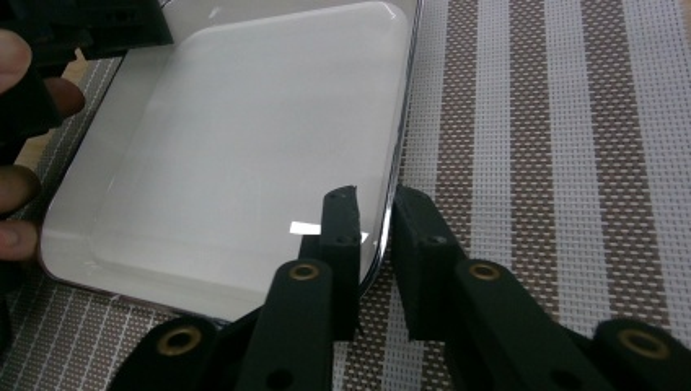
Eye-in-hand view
### Is the spot at [598, 79] nearer the camera than the spot at [176, 250], or is it the reverse?
Comparing the spot at [598, 79] with the spot at [176, 250], the nearer to the camera is the spot at [598, 79].

### I'd like the distance from the camera to the white rectangular dish at [237, 153].
The camera is separated from the white rectangular dish at [237, 153] by 15.3 cm.

### Camera distance of the spot at [659, 220]?
Looking through the camera, the spot at [659, 220] is about 9.1 cm away.

### the depth at the spot at [481, 56]?
The photo places the spot at [481, 56] at a depth of 12.8 cm.

### From where this photo was taken, how far away is the spot at [365, 80]?
In camera coordinates, the spot at [365, 80] has a depth of 14.4 cm.

### How far from the camera would you say the spot at [587, 230] is?
The z-distance from the camera to the spot at [587, 230] is 9.6 cm.

### How far back from the lens is the spot at [199, 83]?
The camera's distance to the spot at [199, 83] comes out to 18.3 cm.

### How much is the distance from the spot at [587, 230] to the white rectangular dish at [237, 153]?
Going straight from the spot at [587, 230] to the white rectangular dish at [237, 153] covers 13.0 cm.

